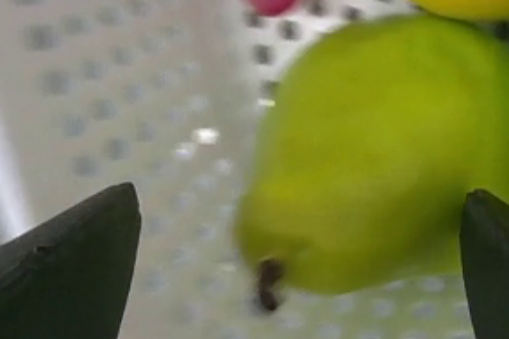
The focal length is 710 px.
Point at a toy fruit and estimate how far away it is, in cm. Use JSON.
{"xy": [402, 113], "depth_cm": 14.8}
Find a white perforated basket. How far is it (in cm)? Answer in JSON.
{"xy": [104, 56], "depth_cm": 19.0}
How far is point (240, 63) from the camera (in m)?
0.227
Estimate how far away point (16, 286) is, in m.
0.095
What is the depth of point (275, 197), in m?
0.140
